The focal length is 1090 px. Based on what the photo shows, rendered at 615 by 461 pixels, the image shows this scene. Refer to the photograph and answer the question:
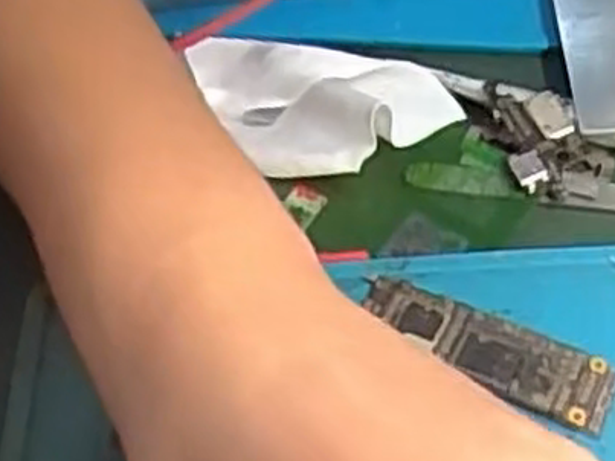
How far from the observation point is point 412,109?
0.32 metres

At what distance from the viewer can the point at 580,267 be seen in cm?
28.0

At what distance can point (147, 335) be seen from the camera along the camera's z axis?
0.20m

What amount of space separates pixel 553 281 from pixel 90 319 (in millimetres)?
123

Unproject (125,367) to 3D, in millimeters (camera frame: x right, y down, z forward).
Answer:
(-34, 25, 205)

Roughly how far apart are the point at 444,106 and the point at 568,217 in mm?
51

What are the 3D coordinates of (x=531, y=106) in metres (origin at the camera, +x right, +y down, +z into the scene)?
(0.064, -0.035, 0.304)

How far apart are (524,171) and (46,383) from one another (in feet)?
0.45

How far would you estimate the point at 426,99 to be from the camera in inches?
12.50

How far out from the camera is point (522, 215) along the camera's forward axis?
292 millimetres

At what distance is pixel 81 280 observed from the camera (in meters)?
0.21

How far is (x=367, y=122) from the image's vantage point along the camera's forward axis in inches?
11.63

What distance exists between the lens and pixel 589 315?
0.27 metres

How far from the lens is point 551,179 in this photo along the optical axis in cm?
29.5

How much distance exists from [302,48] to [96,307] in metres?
0.14

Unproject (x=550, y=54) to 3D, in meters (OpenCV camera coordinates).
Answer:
(0.076, -0.055, 0.333)
